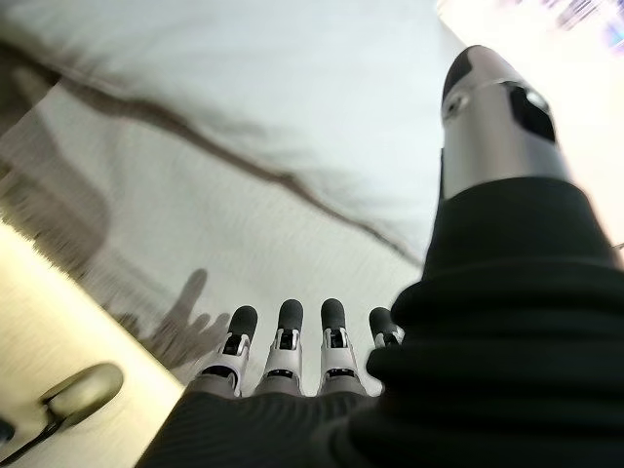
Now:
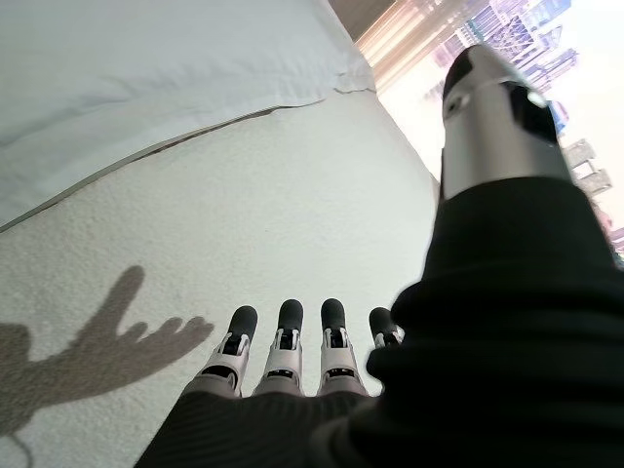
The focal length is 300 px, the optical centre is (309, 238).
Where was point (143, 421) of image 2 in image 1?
[266, 241]
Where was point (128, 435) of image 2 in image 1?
[256, 251]
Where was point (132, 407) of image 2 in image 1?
[256, 230]
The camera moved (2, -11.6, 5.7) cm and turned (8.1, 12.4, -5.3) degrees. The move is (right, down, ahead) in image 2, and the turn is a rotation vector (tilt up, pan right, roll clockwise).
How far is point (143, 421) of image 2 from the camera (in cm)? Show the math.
Same point in image 1: (266, 241)
Lens distortion: small
Without the rotation = (266, 241) rotated by (-8.1, -12.4, 5.3) degrees = (193, 278)
Shift in y = 278 - 421 = -143 px
Pixels from centre = 278 - 238 = 40 px
Depth = (focal length * move down - pixels from centre * move ahead) / shift = (300 * (-11.6) - 40 * 5.7) / (-143) = (-3480 - 228) / (-143) = -3708 / (-143) = 25.9 cm
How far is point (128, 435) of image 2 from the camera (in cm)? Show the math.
Same point in image 1: (256, 251)
Lens distortion: small
Without the rotation = (256, 251) rotated by (-8.1, -12.4, 5.3) degrees = (181, 288)
Shift in y = 288 - 435 = -147 px
Pixels from centre = 288 - 238 = 50 px
Depth = (focal length * move down - pixels from centre * move ahead) / shift = (300 * (-11.6) - 50 * 5.7) / (-147) = (-3480 - 285) / (-147) = -3765 / (-147) = 25.6 cm
